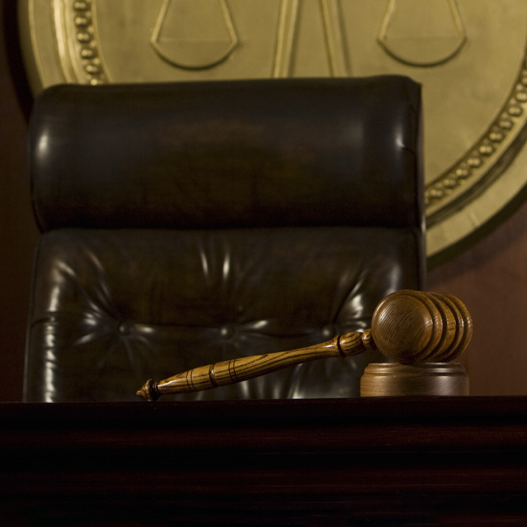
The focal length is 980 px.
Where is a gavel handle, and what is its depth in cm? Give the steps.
Location: (253, 366)
Edge pixels: (135, 392), (369, 340)
Size in pixels = √((369 − 135)² + (392 − 340)²) = 240 px
Real size ≈ 19.2 cm
Depth = focal length × real size ÷ size in pixels = 980 × 19.2 ÷ 240 = 78.4 cm
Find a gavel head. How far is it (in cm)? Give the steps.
Location: (421, 327)
Edge pixels: (373, 325), (472, 328)
Size in pixels = √((472 − 373)² + (328 − 325)²) = 99 px
Real size ≈ 7.4 cm
Depth = focal length × real size ÷ size in pixels = 980 × 7.4 ÷ 99 = 73.3 cm
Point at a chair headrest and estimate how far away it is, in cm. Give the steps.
Location: (230, 154)
Edge pixels: (32, 158), (419, 150)
Size in pixels = √((419 − 32)² + (158 − 150)²) = 387 px
Real size ≈ 51.5 cm
Depth = focal length × real size ÷ size in pixels = 980 × 51.5 ÷ 387 = 130.4 cm
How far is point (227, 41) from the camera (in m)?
1.740
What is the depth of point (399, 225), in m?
1.282
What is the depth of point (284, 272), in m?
1.277
